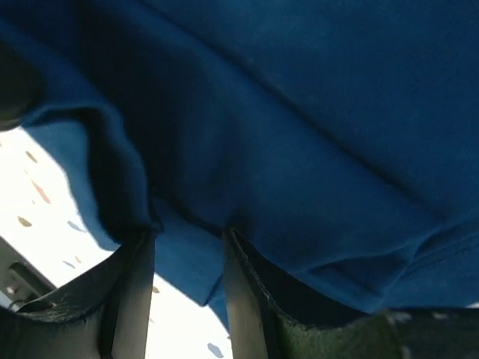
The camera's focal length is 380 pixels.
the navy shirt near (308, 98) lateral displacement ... Right: 1.4 inches.
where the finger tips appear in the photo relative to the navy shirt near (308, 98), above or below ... Below.
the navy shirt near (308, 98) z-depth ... 4.2 inches.
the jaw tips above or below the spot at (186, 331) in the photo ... Above.
